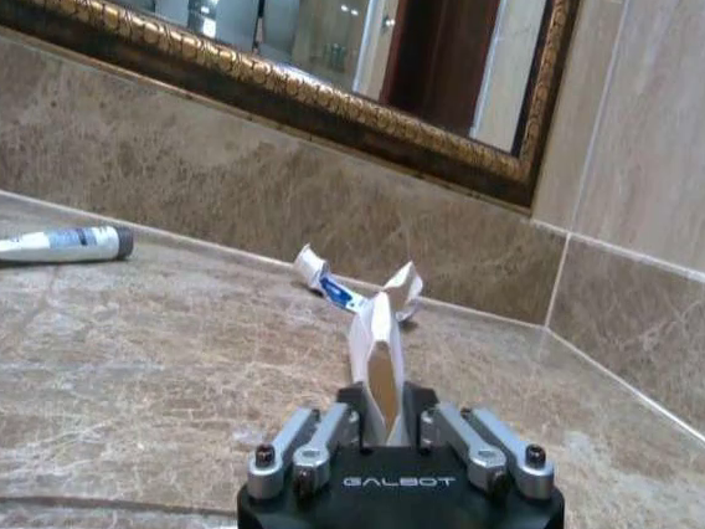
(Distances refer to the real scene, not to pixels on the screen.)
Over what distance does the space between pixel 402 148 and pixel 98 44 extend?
36.0 centimetres

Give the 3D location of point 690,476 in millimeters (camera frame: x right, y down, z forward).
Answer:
(251, 118, 290)

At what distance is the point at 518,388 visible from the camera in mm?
364

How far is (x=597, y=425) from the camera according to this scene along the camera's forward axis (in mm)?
336

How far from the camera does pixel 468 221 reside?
0.581 metres

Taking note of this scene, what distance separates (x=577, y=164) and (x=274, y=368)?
0.533m

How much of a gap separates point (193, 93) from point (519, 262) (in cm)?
48.2

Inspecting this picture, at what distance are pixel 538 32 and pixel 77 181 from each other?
2.011 feet

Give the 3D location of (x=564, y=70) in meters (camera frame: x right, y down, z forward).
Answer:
(0.307, -0.211, 0.576)

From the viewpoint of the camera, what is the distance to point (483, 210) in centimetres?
58.1

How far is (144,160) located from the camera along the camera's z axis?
47.7 cm

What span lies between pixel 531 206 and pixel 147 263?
1.684 feet

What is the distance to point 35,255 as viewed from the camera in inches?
12.26

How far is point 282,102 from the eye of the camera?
49.5 centimetres

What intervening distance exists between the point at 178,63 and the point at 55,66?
124 mm

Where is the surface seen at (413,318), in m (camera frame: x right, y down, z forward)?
(0.074, 0.049, 0.486)

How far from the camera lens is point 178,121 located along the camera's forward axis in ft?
1.568

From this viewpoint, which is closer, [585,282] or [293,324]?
[293,324]

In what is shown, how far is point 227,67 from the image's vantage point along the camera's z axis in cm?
47.0

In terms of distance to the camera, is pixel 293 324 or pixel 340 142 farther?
pixel 340 142

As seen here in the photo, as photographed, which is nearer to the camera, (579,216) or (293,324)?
(293,324)
